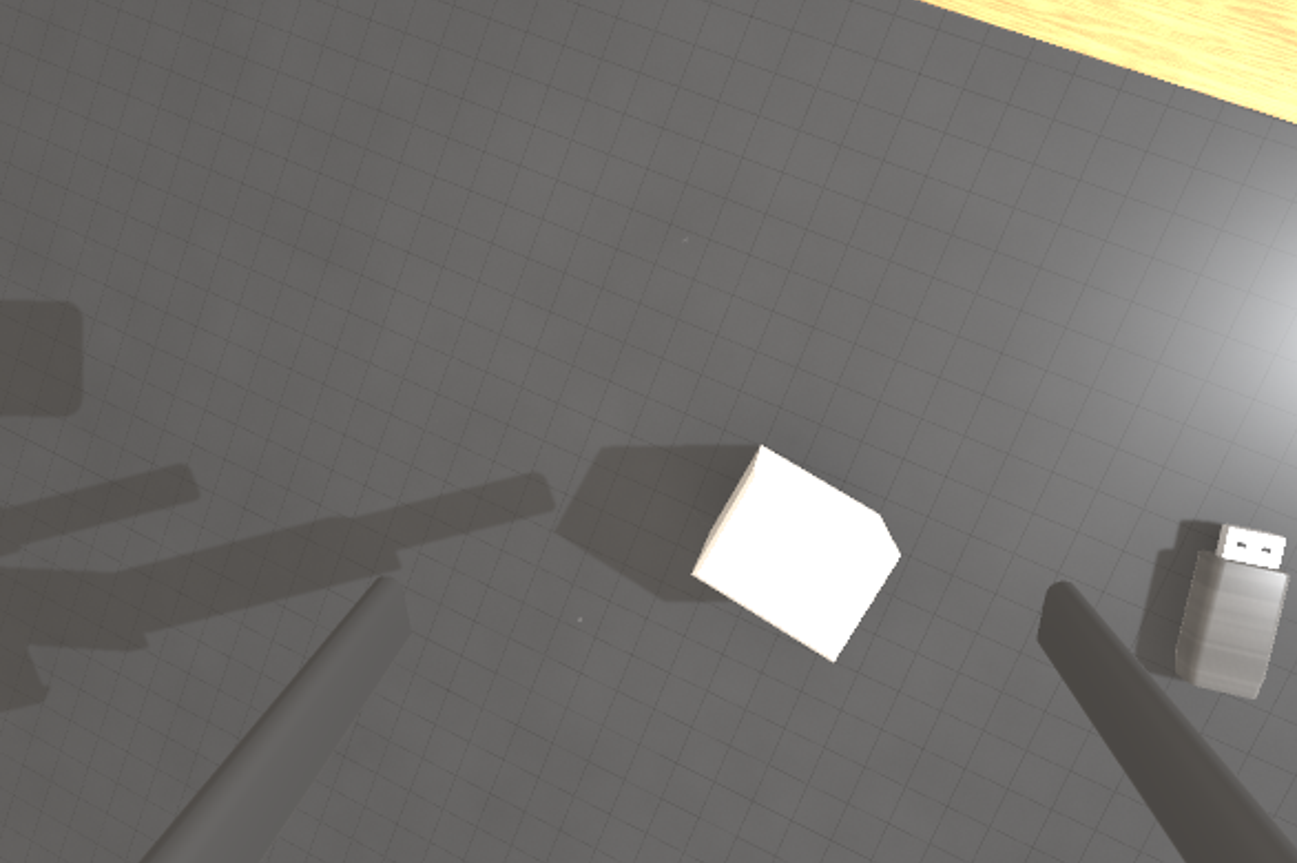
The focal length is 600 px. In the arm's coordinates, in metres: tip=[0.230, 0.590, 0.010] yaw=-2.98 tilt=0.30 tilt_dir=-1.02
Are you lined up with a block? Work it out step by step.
Block: at (797, 554)
Spot straight below the gripper: (745, 513)
Error right in the image: about 0.013 m
Error up in the image: about -0.010 m
Image right, in the arm's axes = (cos(yaw), sin(yaw)) = (cos(-2.98), sin(-2.98)) = (-0.987, -0.161)
Image up, in the arm's axes = (-sin(yaw), cos(yaw)) = (0.161, -0.987)
Move = error right * image right + error up * image up = 0.013 * (-0.987, -0.161) + (-0.010) * (0.161, -0.987) = (-0.014, 0.008) m
Goal = tip + move = (0.230, 0.590) + (-0.014, 0.008) = (0.216, 0.598) m
Length of the move = sqrt((-0.014)^2 + 0.008^2) = 0.016 m
Lined up (within 0.02 m)? 0.016 < 0.02, so yes
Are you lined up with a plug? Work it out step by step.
Plug: at (1233, 611)
Spot straight below the gripper: (745, 513)
Error right in the image: about 0.130 m
Error up in the image: about -0.030 m
Image right, in the arm's axes = (cos(yaw), sin(yaw)) = (cos(-2.98), sin(-2.98)) = (-0.987, -0.161)
Image up, in the arm's axes = (-sin(yaw), cos(yaw)) = (0.161, -0.987)
Move = error right * image right + error up * image up = 0.130 * (-0.987, -0.161) + (-0.030) * (0.161, -0.987) = (-0.133, 0.009) m
Goal = tip + move = (0.230, 0.590) + (-0.133, 0.009) = (0.097, 0.599) m
Length of the move = sqrt((-0.133)^2 + 0.009^2) = 0.133 m
Lined up (within 0.02 m)? 0.133 >= 0.02, so no
